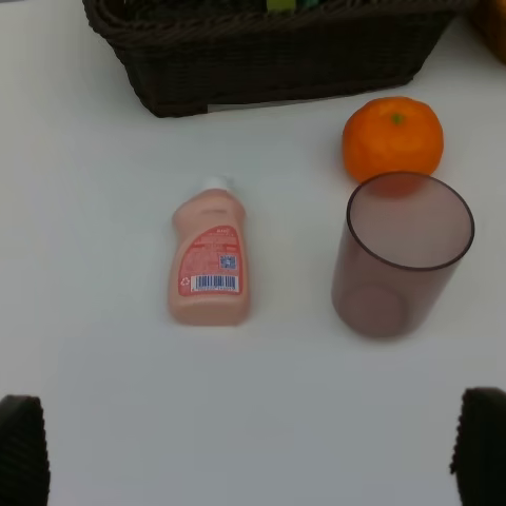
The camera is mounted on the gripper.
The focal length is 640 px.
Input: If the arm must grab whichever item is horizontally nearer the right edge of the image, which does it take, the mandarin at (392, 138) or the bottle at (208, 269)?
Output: The mandarin
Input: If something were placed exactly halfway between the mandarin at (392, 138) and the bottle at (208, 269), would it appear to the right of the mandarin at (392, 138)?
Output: No
